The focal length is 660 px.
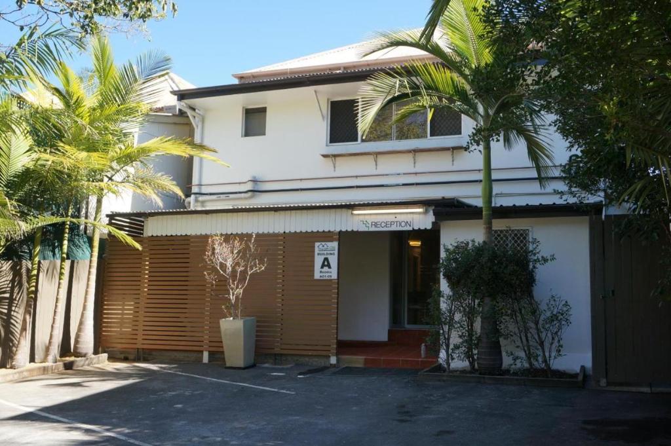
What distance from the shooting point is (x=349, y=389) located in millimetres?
9898

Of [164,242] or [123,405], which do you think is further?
[164,242]

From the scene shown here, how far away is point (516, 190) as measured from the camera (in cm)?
1340

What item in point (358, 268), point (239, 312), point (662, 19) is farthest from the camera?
point (358, 268)

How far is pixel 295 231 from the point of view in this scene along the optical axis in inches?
508

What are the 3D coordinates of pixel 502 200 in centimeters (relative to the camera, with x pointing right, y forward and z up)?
(339, 1341, 47)

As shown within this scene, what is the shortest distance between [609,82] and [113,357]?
11522mm

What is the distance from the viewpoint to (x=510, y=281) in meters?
9.99

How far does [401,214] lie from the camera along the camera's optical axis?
39.4 feet

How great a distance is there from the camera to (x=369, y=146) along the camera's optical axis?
1470 cm

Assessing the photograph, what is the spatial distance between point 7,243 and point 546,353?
9471 millimetres

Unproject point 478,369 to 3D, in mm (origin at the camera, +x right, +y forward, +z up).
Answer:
(2248, 10422, -2316)

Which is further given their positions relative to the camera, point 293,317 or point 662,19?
point 293,317

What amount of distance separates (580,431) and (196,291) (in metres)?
8.45

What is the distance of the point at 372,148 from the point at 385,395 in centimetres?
668

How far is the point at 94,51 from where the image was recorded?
12.5 meters

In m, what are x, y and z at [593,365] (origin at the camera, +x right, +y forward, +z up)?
(3.80, 9.73, -2.09)

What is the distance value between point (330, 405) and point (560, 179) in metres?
6.95

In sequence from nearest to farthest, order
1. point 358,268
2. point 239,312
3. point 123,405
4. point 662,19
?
point 662,19, point 123,405, point 239,312, point 358,268

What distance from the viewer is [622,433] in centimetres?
690

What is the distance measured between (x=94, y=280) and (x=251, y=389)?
4510 mm

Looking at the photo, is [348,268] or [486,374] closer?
[486,374]

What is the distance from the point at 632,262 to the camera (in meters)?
9.62
